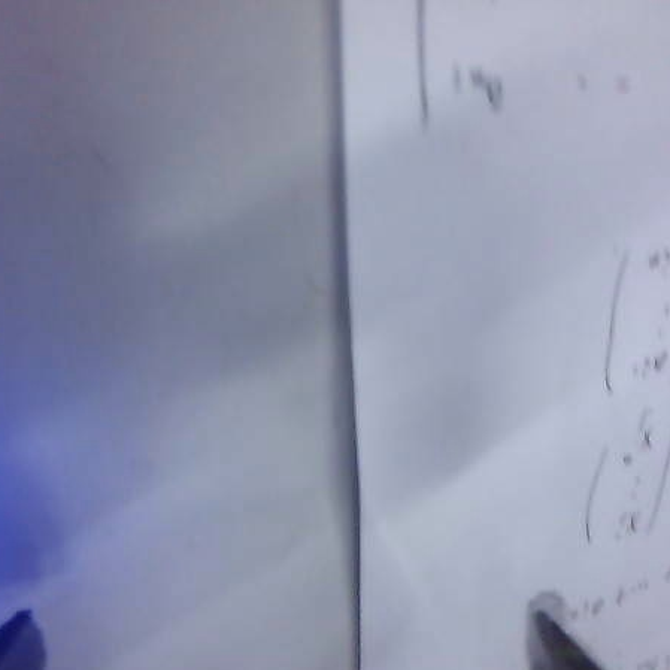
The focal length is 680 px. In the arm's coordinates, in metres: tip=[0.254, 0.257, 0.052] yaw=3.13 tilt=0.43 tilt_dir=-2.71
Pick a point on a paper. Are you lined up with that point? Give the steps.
Paper: at (582, 176)
Going straight down, the gripper lands at: (242, 519)
Error right in the image ≈ 0.059 m
Error up in the image ≈ 0.056 m
Image right, in the arm's axes = (cos(yaw), sin(yaw)) = (cos(3.13), sin(3.13)) = (-1.000, 0.012)
Image up, in the arm's axes = (-sin(yaw), cos(yaw)) = (-0.012, -1.000)
Move = error right × image right + error up × image up = 0.059 × (-1.000, 0.012) + 0.056 × (-0.012, -1.000) = (-0.060, -0.055) m
Goal = tip + move = (0.254, 0.257) + (-0.060, -0.055) = (0.194, 0.202) m
Distance to move = √((-0.060)² + (-0.055)²) = 0.081 m
Lined up (within 0.02 m)? 0.081 ≥ 0.02, so no
